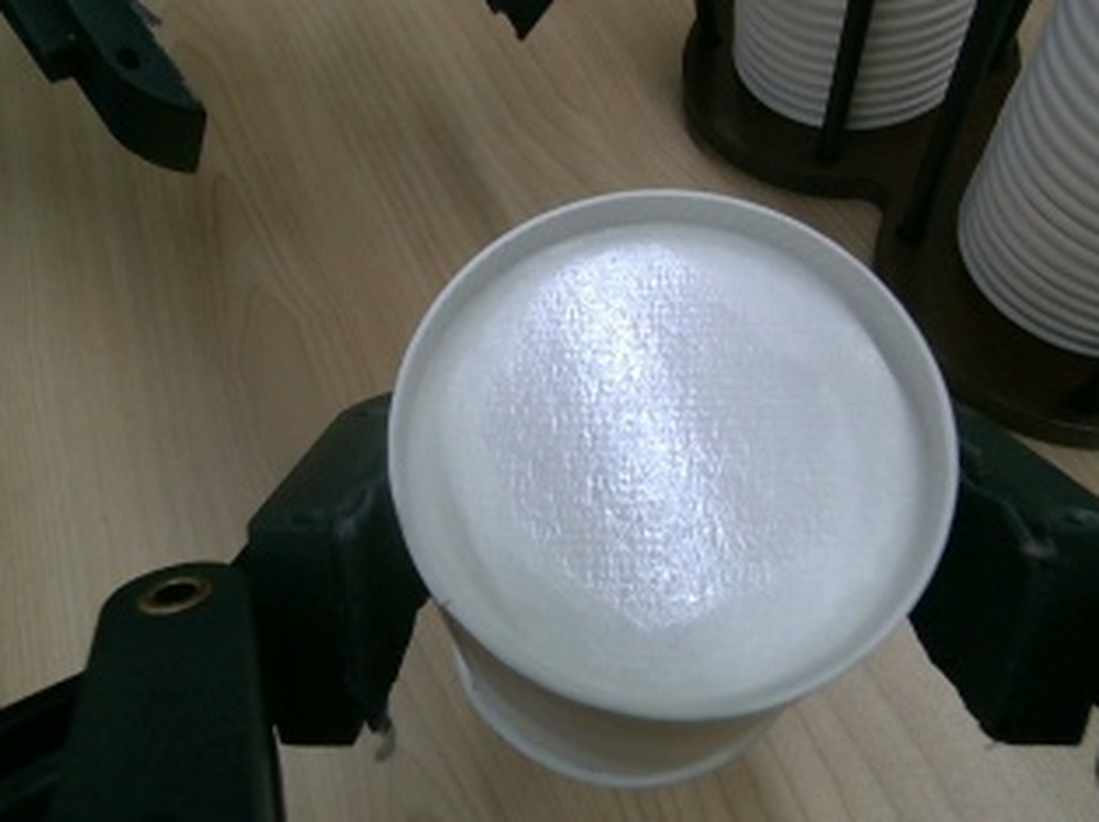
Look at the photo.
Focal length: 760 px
Query: Measure the width of the white paper cup located at 677,445 from the image. Tell me briefly.
Result: Something like 56 millimetres.
Query: Give me the depth of the white paper cup located at 677,445. Tell me briefly.
Result: Depth: 80 millimetres.
